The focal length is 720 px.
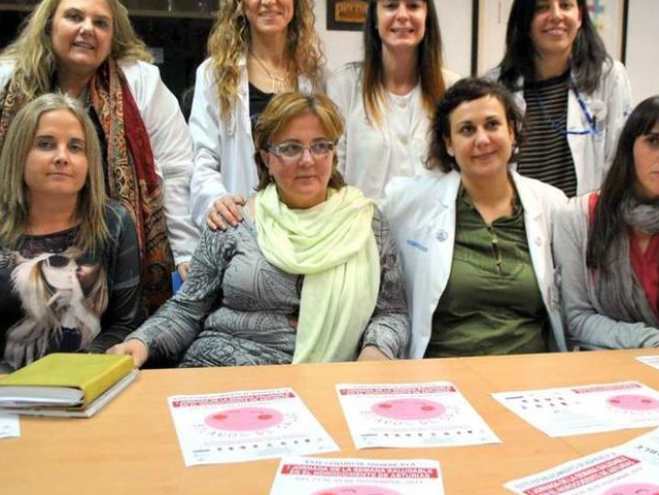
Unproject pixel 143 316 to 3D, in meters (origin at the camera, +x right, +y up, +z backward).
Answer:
(-0.58, -0.21, -2.26)

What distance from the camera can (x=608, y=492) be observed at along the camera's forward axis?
1053mm

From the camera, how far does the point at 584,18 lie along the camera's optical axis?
254 centimetres

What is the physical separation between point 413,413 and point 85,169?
1.19 m

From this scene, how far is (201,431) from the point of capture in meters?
1.30

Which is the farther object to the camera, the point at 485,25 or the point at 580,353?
the point at 485,25

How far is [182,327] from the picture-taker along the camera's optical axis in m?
2.01

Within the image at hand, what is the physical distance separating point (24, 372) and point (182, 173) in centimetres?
120

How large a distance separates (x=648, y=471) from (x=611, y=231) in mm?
1076

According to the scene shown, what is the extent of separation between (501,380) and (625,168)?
35.0 inches

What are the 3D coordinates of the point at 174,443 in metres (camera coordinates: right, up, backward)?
(-0.27, -0.34, -1.26)

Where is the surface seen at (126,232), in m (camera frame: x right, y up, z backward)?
(-0.59, 0.04, -2.12)

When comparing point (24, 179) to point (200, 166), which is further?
point (200, 166)

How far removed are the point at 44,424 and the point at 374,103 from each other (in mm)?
1567

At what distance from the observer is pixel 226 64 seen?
2.48 metres

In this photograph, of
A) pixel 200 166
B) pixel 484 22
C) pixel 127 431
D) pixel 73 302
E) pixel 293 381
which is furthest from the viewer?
pixel 484 22

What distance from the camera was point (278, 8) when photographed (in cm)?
244

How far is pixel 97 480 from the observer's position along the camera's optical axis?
1.14 metres

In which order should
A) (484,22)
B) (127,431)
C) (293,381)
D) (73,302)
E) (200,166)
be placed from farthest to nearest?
(484,22) → (200,166) → (73,302) → (293,381) → (127,431)

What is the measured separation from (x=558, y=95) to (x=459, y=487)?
5.94ft

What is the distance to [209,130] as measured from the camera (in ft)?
8.43

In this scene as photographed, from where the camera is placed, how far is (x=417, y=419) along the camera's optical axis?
1339 millimetres

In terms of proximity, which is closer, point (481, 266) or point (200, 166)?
point (481, 266)
